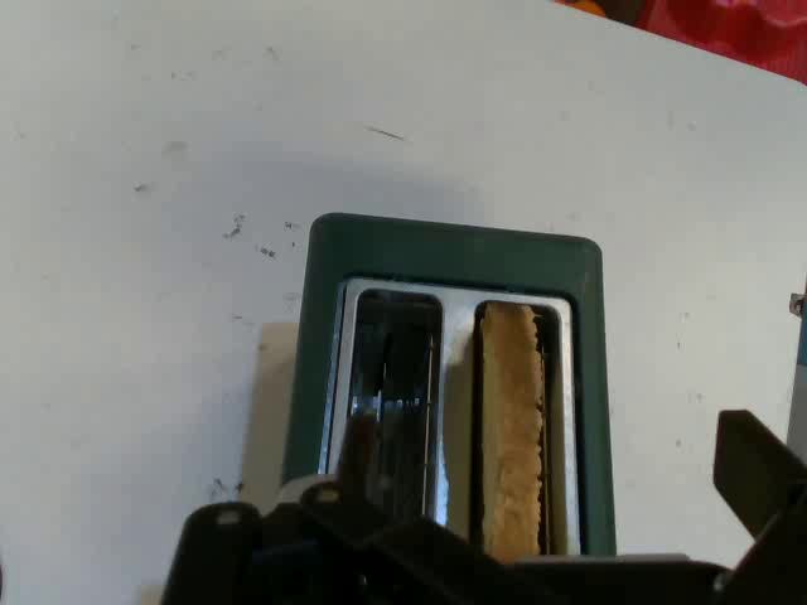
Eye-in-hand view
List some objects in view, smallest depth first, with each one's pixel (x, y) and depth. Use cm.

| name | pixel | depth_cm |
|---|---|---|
| bread slice | [512, 378] | 24.4 |
| green toaster | [387, 366] | 36.5 |

